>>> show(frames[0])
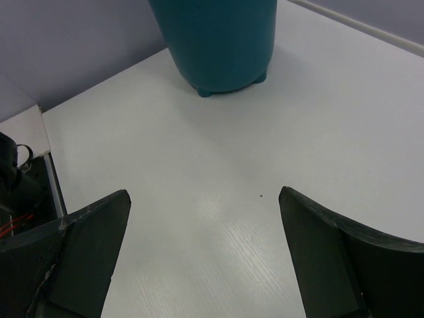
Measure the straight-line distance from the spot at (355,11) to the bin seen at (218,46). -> That's roughly 39.8 cm.
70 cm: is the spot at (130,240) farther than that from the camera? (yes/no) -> No
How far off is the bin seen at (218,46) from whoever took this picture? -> Depth: 42.1 cm.
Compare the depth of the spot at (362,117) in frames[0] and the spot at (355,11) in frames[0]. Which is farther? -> Looks like the spot at (355,11) in frames[0].
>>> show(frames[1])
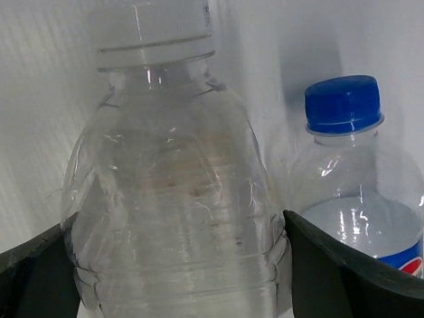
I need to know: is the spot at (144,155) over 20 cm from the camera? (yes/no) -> No
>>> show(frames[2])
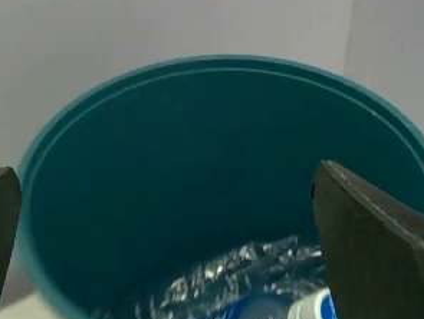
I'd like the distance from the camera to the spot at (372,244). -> I'd estimate 10.6 cm.
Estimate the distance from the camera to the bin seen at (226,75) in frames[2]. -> The bin seen at (226,75) in frames[2] sits about 41.3 cm away.
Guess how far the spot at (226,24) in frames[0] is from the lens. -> Approximately 38.7 cm.
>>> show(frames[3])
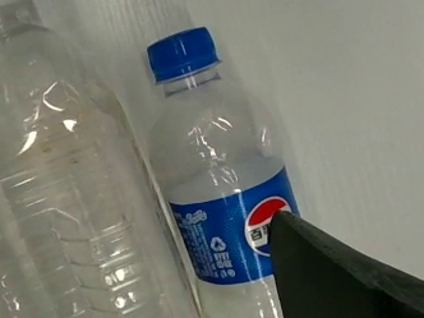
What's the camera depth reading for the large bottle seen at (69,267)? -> Somewhere near 19.9 cm.
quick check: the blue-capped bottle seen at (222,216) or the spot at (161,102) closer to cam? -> the blue-capped bottle seen at (222,216)
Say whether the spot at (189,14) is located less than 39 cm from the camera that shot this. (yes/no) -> Yes
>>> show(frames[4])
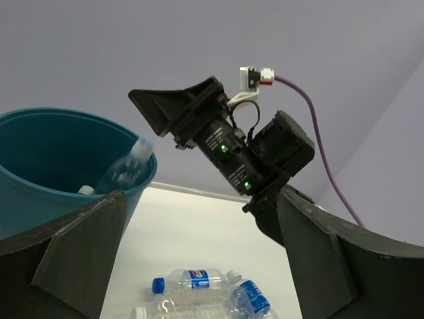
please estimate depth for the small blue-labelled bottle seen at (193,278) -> 56.4 cm.
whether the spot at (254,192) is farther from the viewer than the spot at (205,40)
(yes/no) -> No
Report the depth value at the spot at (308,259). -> I'd say 10.5 cm.
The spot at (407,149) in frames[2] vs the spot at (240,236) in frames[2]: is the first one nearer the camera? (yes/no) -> Yes
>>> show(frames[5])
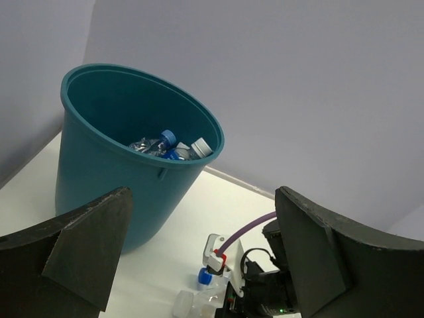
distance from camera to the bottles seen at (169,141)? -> It's roughly 49.2 cm from the lens.
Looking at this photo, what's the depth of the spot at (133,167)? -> 30.6 cm from the camera.
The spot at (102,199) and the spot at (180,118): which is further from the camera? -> The more distant is the spot at (180,118).
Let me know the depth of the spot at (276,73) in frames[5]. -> Roughly 66.7 cm.
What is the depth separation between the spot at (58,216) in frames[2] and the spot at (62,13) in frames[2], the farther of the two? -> It's 9.5 cm deeper.
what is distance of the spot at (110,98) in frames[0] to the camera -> Depth: 59.4 cm.
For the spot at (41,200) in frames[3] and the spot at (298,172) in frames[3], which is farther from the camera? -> The spot at (298,172) in frames[3], by depth.
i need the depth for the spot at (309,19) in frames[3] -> The spot at (309,19) in frames[3] sits about 26.5 cm away.
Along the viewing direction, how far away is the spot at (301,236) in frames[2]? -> The camera is 45.2 cm from the spot at (301,236) in frames[2].
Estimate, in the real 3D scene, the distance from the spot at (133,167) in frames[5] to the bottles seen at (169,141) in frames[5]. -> About 19.2 cm apart.
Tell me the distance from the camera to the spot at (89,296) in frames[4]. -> Somewhere near 10.2 cm.
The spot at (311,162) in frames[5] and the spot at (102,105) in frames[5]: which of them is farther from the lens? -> The spot at (311,162) in frames[5] is more distant.
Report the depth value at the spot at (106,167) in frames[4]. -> 54.2 cm from the camera.
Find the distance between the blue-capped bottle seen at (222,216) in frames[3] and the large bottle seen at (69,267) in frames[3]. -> I'd say 6.8 cm.
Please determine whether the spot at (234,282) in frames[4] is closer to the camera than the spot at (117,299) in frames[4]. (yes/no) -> No
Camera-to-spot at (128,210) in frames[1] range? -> 13.9 cm.
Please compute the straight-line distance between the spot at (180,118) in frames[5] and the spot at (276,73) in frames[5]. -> It's about 31.8 cm.
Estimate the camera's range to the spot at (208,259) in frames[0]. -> 34.7 cm.
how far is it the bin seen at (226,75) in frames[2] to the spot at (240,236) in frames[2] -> My estimate is 14.1 cm.
